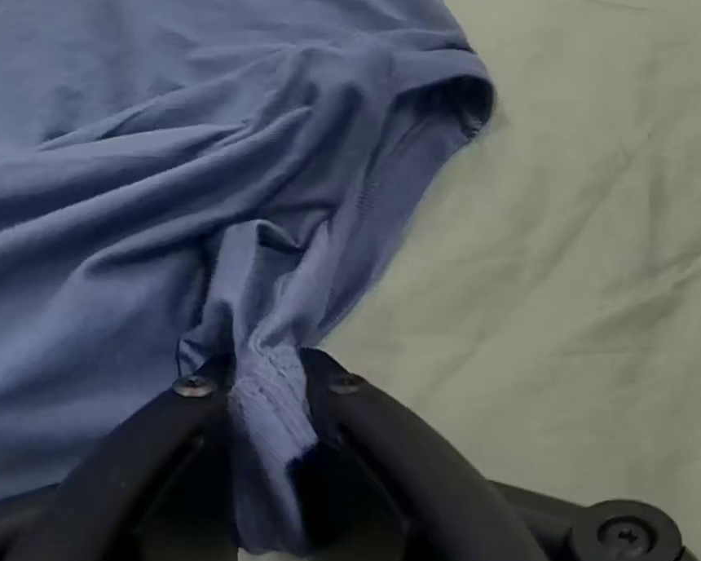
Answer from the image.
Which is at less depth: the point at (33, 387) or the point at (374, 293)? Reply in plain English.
The point at (33, 387) is closer.
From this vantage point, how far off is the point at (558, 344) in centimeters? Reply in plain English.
Depth: 13.7 cm.
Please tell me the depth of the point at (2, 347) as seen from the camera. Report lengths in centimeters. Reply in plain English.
About 10.1 cm.
